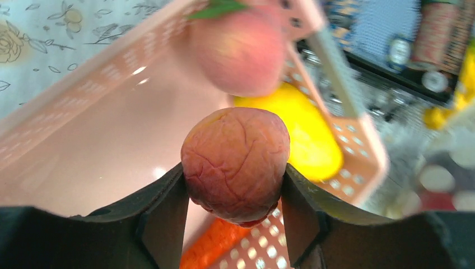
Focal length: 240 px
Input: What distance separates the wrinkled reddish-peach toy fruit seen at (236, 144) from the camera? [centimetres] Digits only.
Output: 11.2
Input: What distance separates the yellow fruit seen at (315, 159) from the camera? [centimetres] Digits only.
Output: 22.0
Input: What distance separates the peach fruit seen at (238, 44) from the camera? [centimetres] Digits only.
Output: 15.0
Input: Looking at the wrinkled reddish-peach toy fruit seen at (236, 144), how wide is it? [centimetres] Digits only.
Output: 5.1
